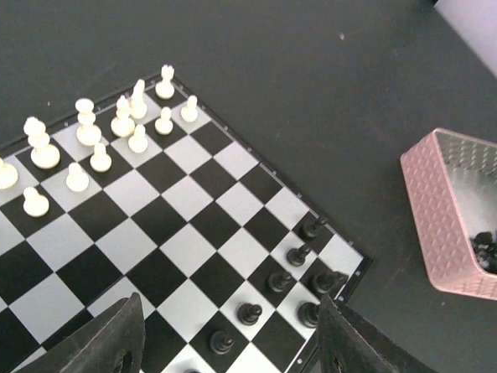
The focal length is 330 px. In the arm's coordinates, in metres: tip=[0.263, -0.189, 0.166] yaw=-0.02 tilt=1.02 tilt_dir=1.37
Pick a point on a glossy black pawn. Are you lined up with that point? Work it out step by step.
Glossy black pawn: at (222, 341)
Going straight down, the gripper lands at: (169, 363)
Offset right in the picture ≈ 0.032 m
Offset up in the picture ≈ 0.014 m
Picture right, in the arm's axes = (cos(yaw), sin(yaw)) = (cos(-0.02), sin(-0.02)) = (1.000, -0.020)
Picture up, in the arm's axes = (-sin(yaw), cos(yaw)) = (0.020, 1.000)
Move = offset right × picture right + offset up × picture up = 0.032 × (1.000, -0.020) + 0.014 × (0.020, 1.000) = (0.032, 0.013) m
Goal = tip + move = (0.263, -0.189) + (0.032, 0.013) = (0.295, -0.176) m
Length of the move = √(0.032² + 0.013²) = 0.035 m
Lined up (within 0.02 m)? 0.035 ≥ 0.02, so no
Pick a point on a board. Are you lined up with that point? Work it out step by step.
Board: at (190, 221)
Going straight down, the gripper lands at: (169, 363)
Offset right in the picture ≈ 0.005 m
Offset up in the picture ≈ 0.102 m
Picture right, in the arm's axes = (cos(yaw), sin(yaw)) = (cos(-0.02), sin(-0.02)) = (1.000, -0.020)
Picture up, in the arm's axes = (-sin(yaw), cos(yaw)) = (0.020, 1.000)
Move = offset right × picture right + offset up × picture up = 0.005 × (1.000, -0.020) + 0.102 × (0.020, 1.000) = (0.007, 0.102) m
Goal = tip + move = (0.263, -0.189) + (0.007, 0.102) = (0.270, -0.087) m
Length of the move = √(0.007² + 0.102²) = 0.102 m
Lined up (within 0.02 m)? 0.102 ≥ 0.02, so no
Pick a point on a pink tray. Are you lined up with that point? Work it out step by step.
Pink tray: at (468, 176)
Going straight down, the gripper lands at: (169, 363)
Offset right in the picture ≈ 0.354 m
Offset up in the picture ≈ 0.230 m
Picture right, in the arm's axes = (cos(yaw), sin(yaw)) = (cos(-0.02), sin(-0.02)) = (1.000, -0.020)
Picture up, in the arm's axes = (-sin(yaw), cos(yaw)) = (0.020, 1.000)
Move = offset right × picture right + offset up × picture up = 0.354 × (1.000, -0.020) + 0.230 × (0.020, 1.000) = (0.359, 0.223) m
Goal = tip + move = (0.263, -0.189) + (0.359, 0.223) = (0.622, 0.034) m
Length of the move = √(0.359² + 0.223²) = 0.423 m
Lined up (within 0.02 m)? 0.423 ≥ 0.02, so no
